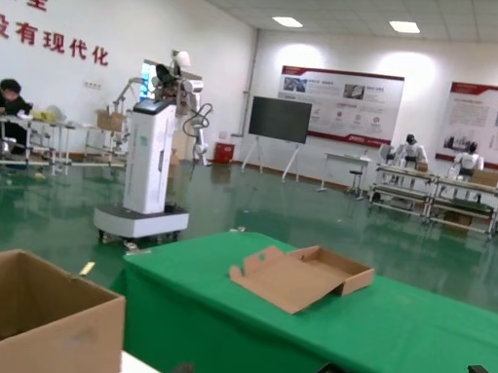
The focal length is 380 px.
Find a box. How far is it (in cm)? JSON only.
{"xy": [295, 279], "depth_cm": 112.9}
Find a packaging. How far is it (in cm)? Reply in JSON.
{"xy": [108, 121], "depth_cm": 562.2}
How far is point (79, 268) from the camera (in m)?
2.627
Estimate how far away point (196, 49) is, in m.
8.609
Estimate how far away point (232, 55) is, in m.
9.513
